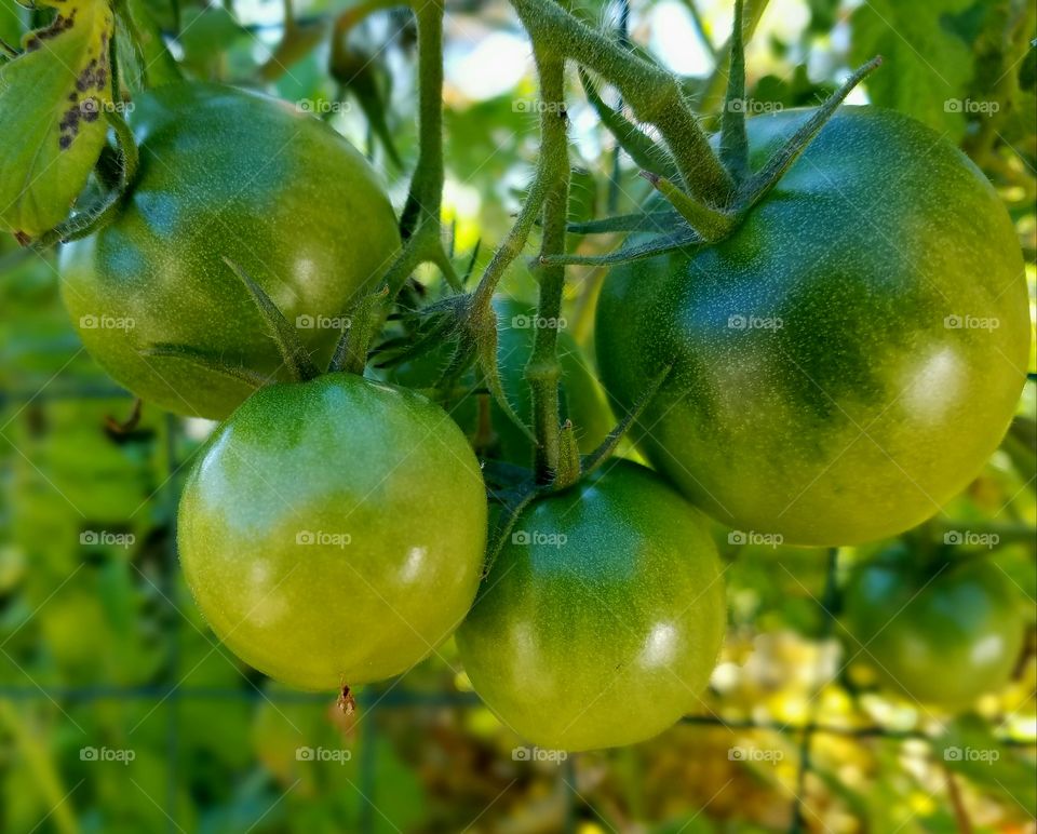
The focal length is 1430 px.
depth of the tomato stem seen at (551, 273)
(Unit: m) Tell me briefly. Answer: It's 0.266 metres away.
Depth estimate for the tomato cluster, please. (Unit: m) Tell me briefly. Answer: Looks like 0.261 metres.
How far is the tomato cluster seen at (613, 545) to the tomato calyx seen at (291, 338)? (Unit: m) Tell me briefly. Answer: Looks like 0.069 metres.
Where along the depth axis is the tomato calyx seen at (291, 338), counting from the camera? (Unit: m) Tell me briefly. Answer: Approximately 0.246 metres.
